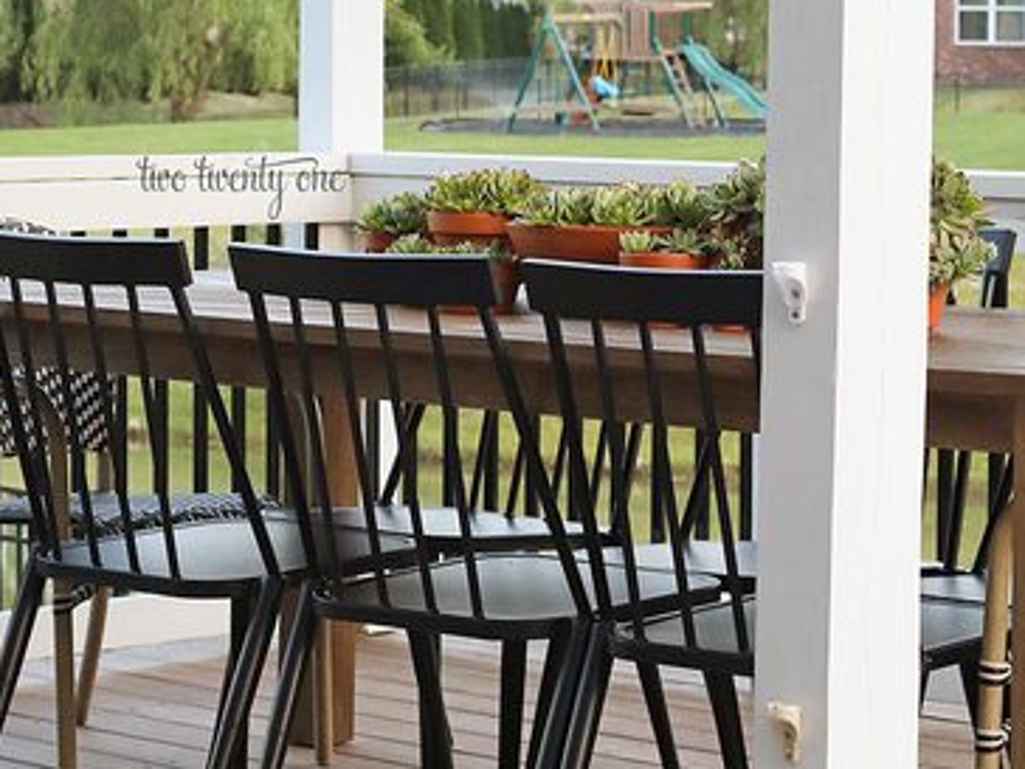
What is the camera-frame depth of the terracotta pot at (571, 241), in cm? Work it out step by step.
Edge pixels: (511, 243), (621, 245)
Real size across the line of sight ≈ 16.1 cm
Size in pixels = √((621 - 511)² + (245 - 243)²) = 110 px
Focal length ≈ 3290 px
Depth = focal length × real size / size in pixels = 3290 × 16.1 / 110 = 481.5 cm
